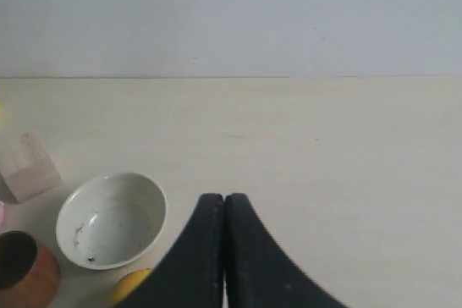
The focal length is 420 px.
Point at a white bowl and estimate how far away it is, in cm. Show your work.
Position in the image: (112, 218)
Endpoints: (85, 184), (138, 256)
Span in the image = √((138 - 85)² + (256 - 184)²) = 89 px
Real span ≈ 10.9 cm
Depth = focal length · real span / span in the image = 420 · 10.9 / 89 = 51.4 cm
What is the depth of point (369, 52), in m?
0.67
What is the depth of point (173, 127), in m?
0.65
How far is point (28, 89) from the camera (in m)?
0.73
